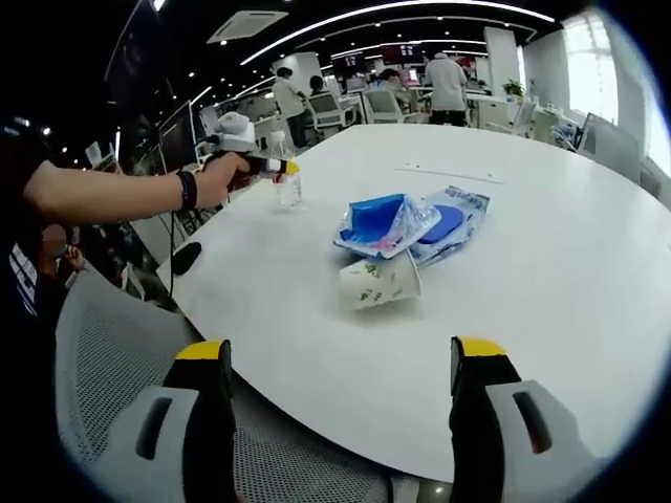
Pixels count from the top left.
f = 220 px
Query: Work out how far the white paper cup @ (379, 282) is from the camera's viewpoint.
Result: 228 millimetres
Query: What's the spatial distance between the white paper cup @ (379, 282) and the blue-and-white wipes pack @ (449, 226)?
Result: 178 millimetres
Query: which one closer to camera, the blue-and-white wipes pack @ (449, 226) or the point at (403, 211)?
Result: the point at (403, 211)
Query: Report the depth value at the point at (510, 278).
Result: 235 millimetres
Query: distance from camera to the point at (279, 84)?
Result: 2658 millimetres
